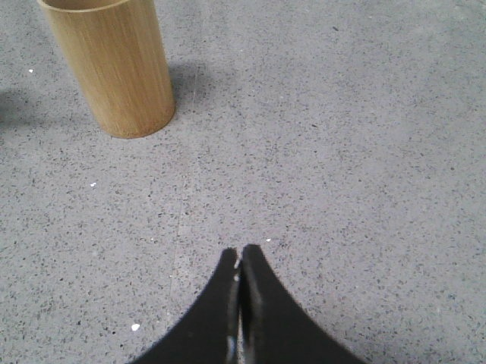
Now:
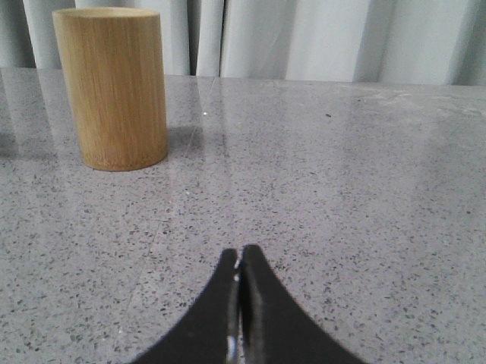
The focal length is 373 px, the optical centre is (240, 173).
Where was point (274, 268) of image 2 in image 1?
[278, 246]
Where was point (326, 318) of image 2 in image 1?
[317, 292]
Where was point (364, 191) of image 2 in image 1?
[361, 147]
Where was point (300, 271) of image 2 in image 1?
[299, 248]
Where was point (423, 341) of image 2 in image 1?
[387, 309]
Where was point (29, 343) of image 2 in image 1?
[106, 328]
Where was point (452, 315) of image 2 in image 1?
[414, 284]
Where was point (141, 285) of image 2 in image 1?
[176, 270]
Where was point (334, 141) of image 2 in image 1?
[338, 73]
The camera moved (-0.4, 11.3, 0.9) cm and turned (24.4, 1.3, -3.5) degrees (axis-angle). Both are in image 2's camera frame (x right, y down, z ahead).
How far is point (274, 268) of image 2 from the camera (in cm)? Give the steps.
Same point in image 1: (278, 246)
Lens distortion: small
Corrected for the turn = (278, 246) rotated by (-24.4, -1.3, 3.5) degrees = (265, 441)
Parallax in y = 441 - 268 = 173 px
Pixels from centre = 441 - 173 = 268 px
Depth = (focal length * move down - pixels from centre * move ahead) / parallax = (373 * 11.3 - 268 * 0.9) / 173 = (4214.9 - 241.2) / 173 = 3973.7 / 173 = 23.0 cm
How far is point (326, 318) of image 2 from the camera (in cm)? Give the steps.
Same point in image 1: (317, 292)
Lens distortion: small
Corrected for the turn = (317, 292) rotated by (-24.4, -1.3, 3.5) degrees = (314, 515)
Parallax in y = 515 - 318 = 197 px
Pixels from centre = 515 - 173 = 342 px
Depth = (focal length * move down - pixels from centre * move ahead) / parallax = (373 * 11.3 - 342 * 0.9) / 197 = (4214.9 - 307.8) / 197 = 3907.1 / 197 = 19.8 cm
